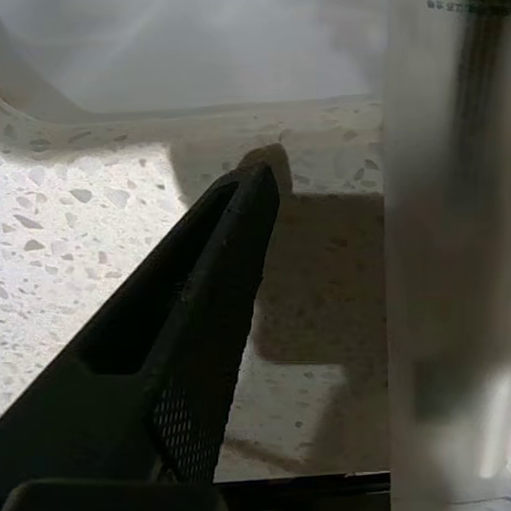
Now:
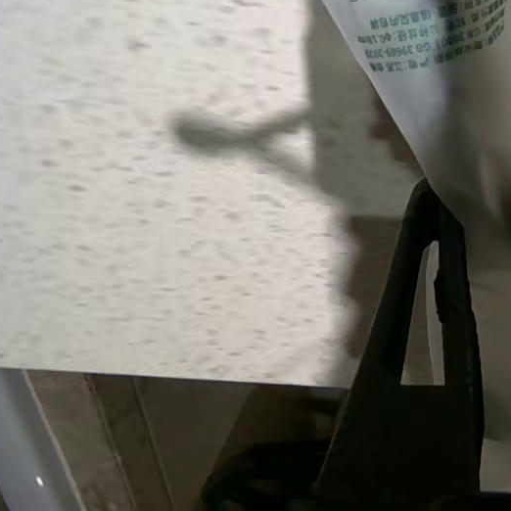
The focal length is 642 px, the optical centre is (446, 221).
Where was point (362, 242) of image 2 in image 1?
hidden
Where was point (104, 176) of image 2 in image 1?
out of view
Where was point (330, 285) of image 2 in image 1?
hidden
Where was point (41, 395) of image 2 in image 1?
out of view
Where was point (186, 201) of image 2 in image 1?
out of view
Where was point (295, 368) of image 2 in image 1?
hidden
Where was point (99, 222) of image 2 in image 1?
out of view
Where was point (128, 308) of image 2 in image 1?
out of view
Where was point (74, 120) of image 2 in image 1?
out of view
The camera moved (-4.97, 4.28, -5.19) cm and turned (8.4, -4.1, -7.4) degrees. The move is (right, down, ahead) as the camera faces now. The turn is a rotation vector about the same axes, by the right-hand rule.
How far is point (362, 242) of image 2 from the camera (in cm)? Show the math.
In image 1: hidden, so can't triangulate
Depth ≈ 22.2 cm
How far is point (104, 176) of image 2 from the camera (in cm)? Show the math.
In image 1: out of view, so can't triangulate
Depth ≈ 21.8 cm
